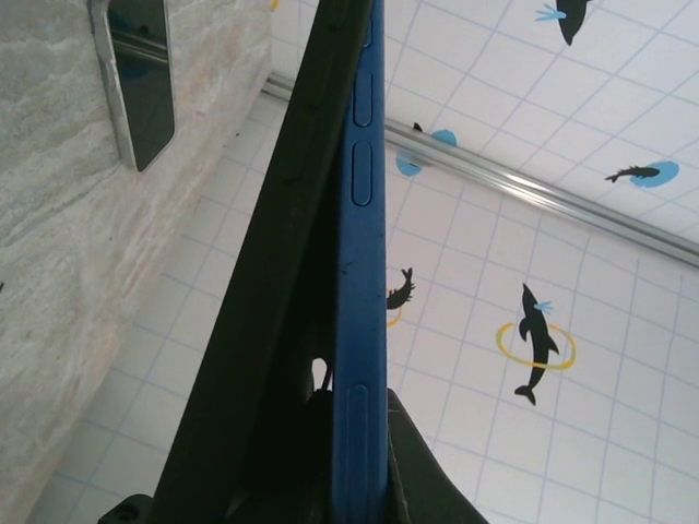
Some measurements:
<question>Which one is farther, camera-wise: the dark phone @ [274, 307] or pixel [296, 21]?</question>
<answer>pixel [296, 21]</answer>
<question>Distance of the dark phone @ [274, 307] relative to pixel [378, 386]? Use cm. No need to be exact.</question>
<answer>2 cm</answer>
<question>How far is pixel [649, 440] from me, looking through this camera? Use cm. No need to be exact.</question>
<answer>67 cm</answer>
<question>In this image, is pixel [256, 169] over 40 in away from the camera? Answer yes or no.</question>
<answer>no</answer>
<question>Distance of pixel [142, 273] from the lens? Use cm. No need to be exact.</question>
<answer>50 cm</answer>
